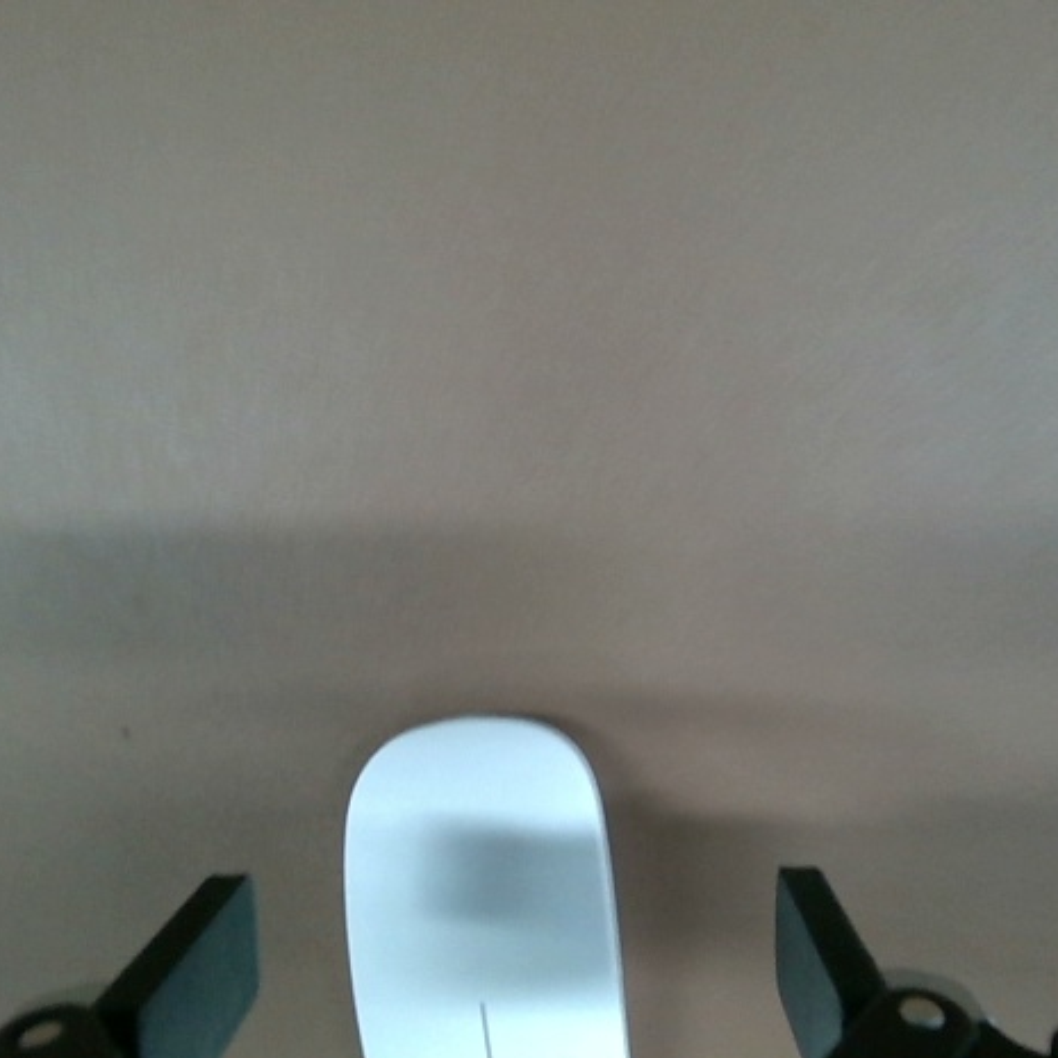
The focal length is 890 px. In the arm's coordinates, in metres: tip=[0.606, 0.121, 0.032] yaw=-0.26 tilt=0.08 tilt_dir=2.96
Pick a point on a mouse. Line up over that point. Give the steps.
Mouse: at (474, 858)
Where the gripper would land: (539, 828)
Gap right in the picture ~ -0.014 m
Gap up in the picture ~ -0.007 m
Picture right, in the arm's axes = (cos(yaw), sin(yaw)) = (cos(-0.26), sin(-0.26)) = (0.966, -0.257)
Picture up, in the arm's axes = (-sin(yaw), cos(yaw)) = (0.257, 0.966)
Move = gap right * picture right + gap up * picture up = -0.014 * (0.966, -0.257) + (-0.007) * (0.257, 0.966) = (-0.015, -0.003) m
Goal = tip + move = (0.606, 0.121) + (-0.015, -0.003) = (0.591, 0.118) m
Length of the move = sqrt((-0.015)**2 + (-0.003)**2) = 0.015 m
Lined up before moving (within 0.02 m)? 0.015 < 0.02, so yes
